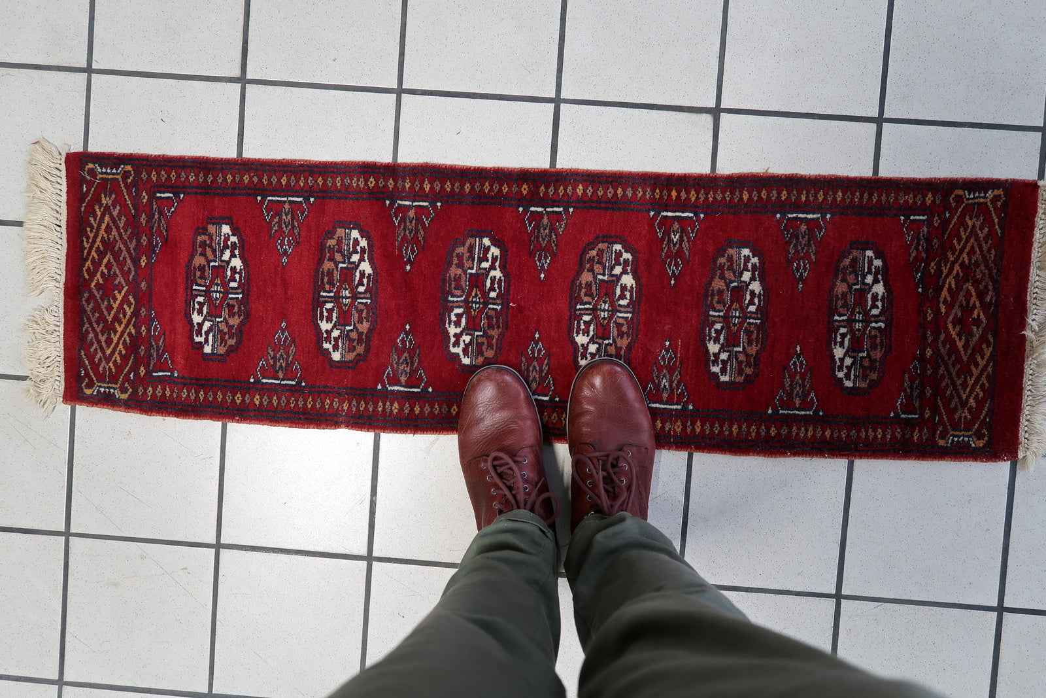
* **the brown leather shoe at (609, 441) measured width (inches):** 4
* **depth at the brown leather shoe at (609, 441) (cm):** 87
